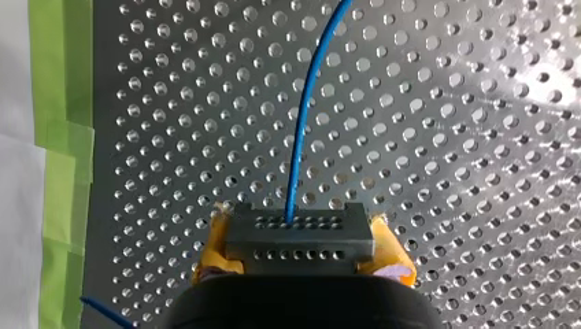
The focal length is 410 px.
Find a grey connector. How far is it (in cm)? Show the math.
Position in the image: (299, 255)
Opposite edges: (222, 239), (372, 239)
Span in the image = 372 - 222 = 150 px
True span ≈ 4.3 cm
Depth = focal length × true span / span in the image = 410 × 4.3 / 150 = 11.8 cm
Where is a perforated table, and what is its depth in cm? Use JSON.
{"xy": [481, 137], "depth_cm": 27.4}
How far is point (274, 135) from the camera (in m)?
0.296
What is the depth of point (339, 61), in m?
0.275
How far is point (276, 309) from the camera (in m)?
0.077
